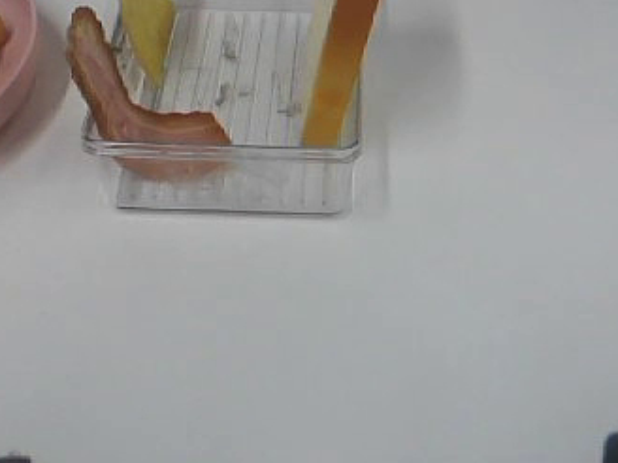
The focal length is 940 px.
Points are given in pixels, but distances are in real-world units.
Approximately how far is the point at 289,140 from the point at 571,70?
17.0cm

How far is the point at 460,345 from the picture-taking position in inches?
16.38

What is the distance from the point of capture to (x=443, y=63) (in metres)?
0.550

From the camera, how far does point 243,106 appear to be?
1.728ft

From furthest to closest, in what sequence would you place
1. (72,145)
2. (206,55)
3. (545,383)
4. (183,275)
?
(206,55)
(72,145)
(183,275)
(545,383)

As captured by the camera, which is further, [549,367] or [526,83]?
[526,83]

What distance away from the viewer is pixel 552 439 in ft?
1.260

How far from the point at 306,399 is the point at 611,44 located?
0.301 meters

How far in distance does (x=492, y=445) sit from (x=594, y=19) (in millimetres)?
303

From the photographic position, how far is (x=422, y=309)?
0.430 m

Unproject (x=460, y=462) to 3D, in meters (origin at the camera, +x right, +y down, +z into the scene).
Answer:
(0.061, 0.093, 0.377)

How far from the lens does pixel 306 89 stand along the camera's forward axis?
493mm

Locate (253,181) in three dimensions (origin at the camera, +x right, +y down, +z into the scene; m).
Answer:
(-0.027, -0.024, 0.459)

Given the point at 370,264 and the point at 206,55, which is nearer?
the point at 370,264

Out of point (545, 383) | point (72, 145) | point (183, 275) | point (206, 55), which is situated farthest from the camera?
point (206, 55)

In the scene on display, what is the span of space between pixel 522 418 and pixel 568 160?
0.161 m

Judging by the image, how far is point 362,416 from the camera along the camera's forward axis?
39.2 centimetres

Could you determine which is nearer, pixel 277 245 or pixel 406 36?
pixel 277 245

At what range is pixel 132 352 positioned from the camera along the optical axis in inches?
16.34

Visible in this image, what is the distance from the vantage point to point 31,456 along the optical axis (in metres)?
0.381

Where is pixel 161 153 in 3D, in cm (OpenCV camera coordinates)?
(-6.9, -3.7, 44.2)

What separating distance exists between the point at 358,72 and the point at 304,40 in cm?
12.1

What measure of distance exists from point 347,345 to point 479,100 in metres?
0.183
